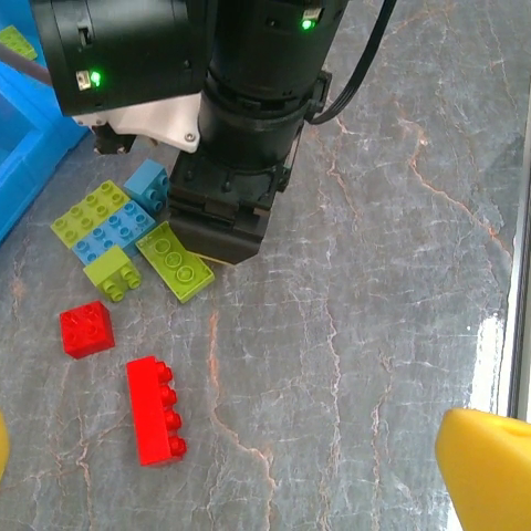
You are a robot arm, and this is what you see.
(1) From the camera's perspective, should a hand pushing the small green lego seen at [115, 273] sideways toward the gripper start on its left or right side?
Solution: left
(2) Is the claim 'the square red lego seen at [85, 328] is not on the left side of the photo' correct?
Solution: no
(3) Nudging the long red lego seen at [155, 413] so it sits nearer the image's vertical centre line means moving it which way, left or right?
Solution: right
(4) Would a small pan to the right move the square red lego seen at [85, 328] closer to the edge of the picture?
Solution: yes
